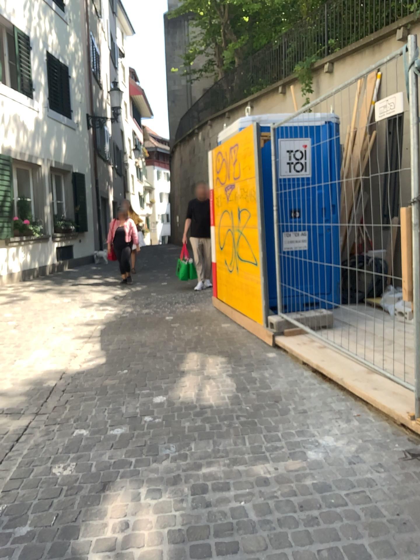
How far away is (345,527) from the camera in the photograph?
1940 millimetres

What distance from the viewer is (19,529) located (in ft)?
6.76

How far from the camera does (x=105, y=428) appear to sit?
298cm

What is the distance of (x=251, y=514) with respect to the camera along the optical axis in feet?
6.74

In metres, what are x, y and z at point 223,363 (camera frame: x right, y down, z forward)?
(0.11, 0.74, 4.14)

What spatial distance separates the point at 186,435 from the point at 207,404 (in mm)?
460

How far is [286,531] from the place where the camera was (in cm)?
193

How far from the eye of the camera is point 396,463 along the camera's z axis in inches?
94.3

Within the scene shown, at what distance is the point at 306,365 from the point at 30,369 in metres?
2.42

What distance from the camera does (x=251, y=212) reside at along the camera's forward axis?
488 cm

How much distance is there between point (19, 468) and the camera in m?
2.56

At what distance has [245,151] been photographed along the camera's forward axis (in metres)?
4.75

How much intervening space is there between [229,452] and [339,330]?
2115 mm

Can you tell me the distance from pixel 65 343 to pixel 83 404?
5.70ft

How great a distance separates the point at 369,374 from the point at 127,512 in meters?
1.86

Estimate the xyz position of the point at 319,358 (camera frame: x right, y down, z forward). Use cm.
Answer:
(86, 64, 375)

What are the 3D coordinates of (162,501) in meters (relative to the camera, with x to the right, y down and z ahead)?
(-0.23, 1.03, 2.19)
